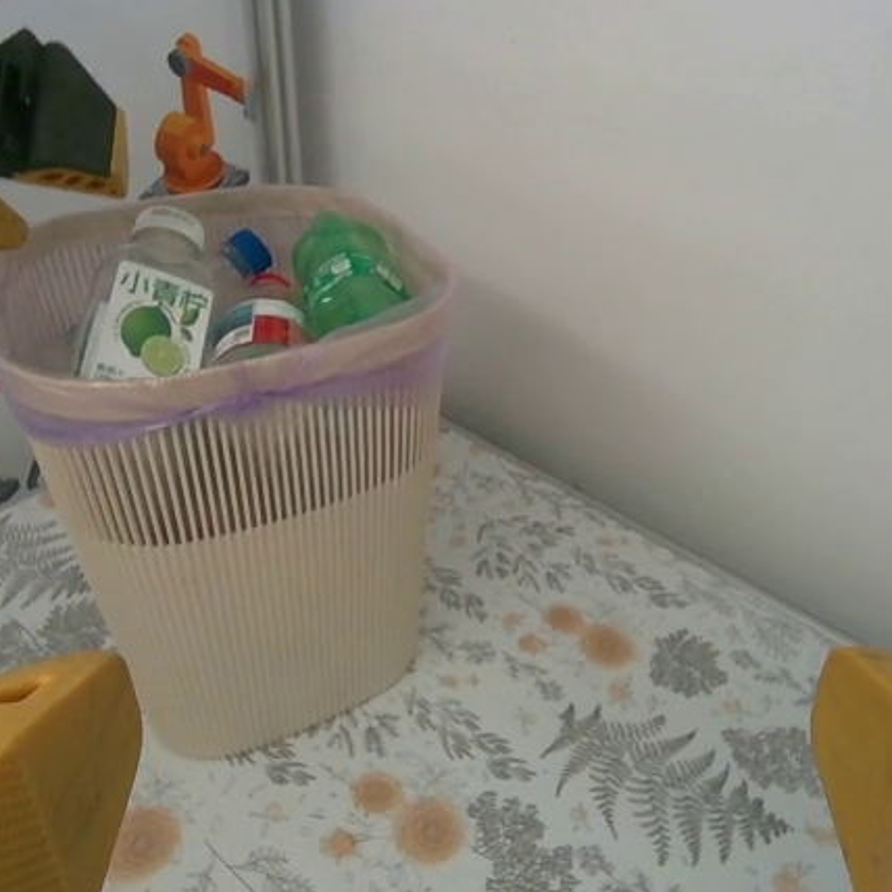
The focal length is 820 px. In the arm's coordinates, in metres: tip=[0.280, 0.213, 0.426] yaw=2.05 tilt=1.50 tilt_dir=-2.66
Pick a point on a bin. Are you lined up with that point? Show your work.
Bin: pixel (251, 561)
Spot straight below the gripper: below the picture
Error right in the picture ≈ -0.111 m
Error up in the picture ≈ 0.272 m
Picture right, in the arm's axes = (cos(yaw), sin(yaw)) = (cos(2.05), sin(2.05)) = (-0.461, 0.887)
Picture up, in the arm's axes = (-sin(yaw), cos(yaw)) = (-0.887, -0.461)
Move = error right × picture right + error up × picture up = -0.111 × (-0.461, 0.887) + 0.272 × (-0.887, -0.461) = (-0.190, -0.224) m
Target = tip + move = (0.280, 0.213) + (-0.190, -0.224) = (0.090, -0.011) m
Length of the move = √((-0.190)² + (-0.224)²) = 0.294 m
Lined up (within 0.02 m)? 0.294 ≥ 0.02, so no
